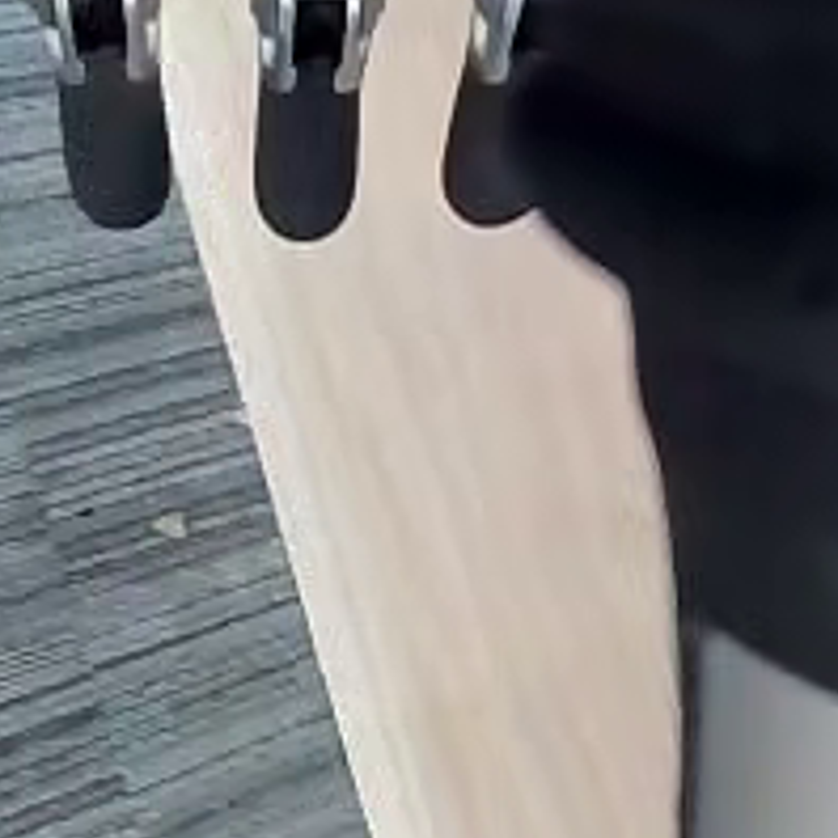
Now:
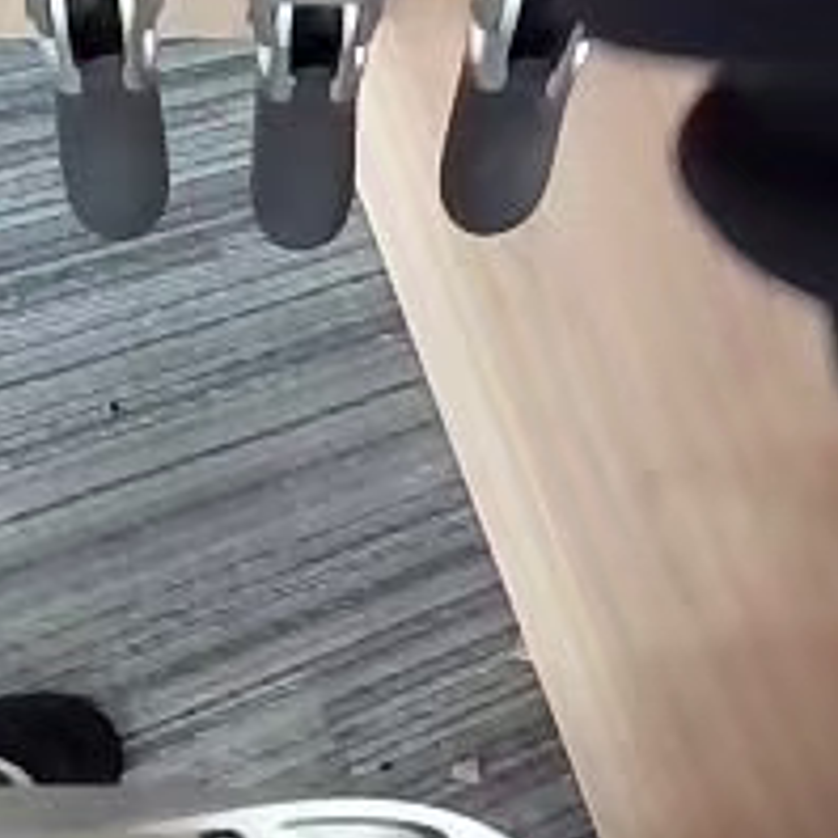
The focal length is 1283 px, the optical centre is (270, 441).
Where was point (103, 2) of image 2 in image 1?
on the gripper
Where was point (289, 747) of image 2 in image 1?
out of view
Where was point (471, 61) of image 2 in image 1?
on the gripper
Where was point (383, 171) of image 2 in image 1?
out of view
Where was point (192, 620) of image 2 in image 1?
out of view
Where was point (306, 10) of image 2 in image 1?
on the gripper
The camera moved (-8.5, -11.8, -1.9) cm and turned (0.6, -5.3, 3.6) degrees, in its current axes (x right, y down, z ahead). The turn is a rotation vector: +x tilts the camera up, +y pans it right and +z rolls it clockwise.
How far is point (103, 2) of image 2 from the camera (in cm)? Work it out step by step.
Same point in image 1: it moves with the camera, so can't triangulate
Estimated depth ≈ 15.2 cm
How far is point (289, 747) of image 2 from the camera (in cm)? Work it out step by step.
Same point in image 1: out of view, so can't triangulate
Estimated depth ≈ 63.4 cm
